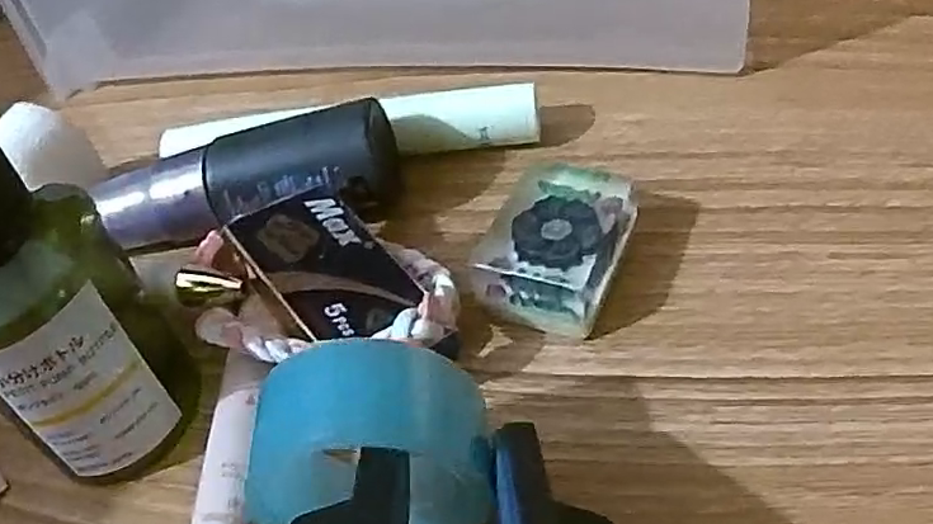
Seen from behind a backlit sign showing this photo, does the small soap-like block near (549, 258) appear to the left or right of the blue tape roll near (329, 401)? Left.
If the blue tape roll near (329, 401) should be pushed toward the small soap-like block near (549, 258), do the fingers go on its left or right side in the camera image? Left.
